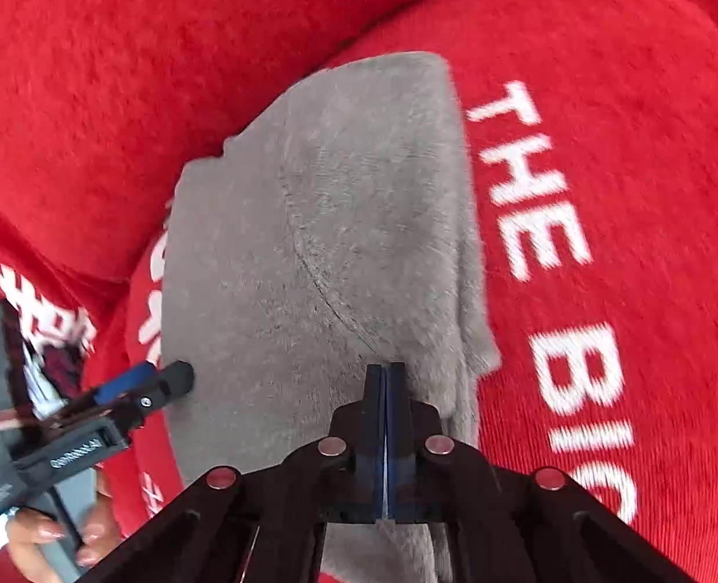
Prompt: How do point x=180, y=422 and the red cushion at pixel x=656, y=180 compare, which is closer to the camera?
Response: red cushion at pixel x=656, y=180

Prompt: What's the distance from my viewpoint to point x=330, y=215, in cm? Just the number.
Response: 16

Prompt: Calculate the distance from point x=479, y=166 to the red cushion at pixel x=656, y=180. Measure in cm. Just the number.
Response: 8

Prompt: How far back from the lens is point x=573, y=262, in cm? Just the number.
Response: 11

Prompt: Can you tell me which is farther away, point x=635, y=325 or point x=362, y=35?
Response: point x=362, y=35

Prompt: How much extra depth does point x=479, y=166 have over point x=627, y=144, in cm? Just the number.
Response: 4

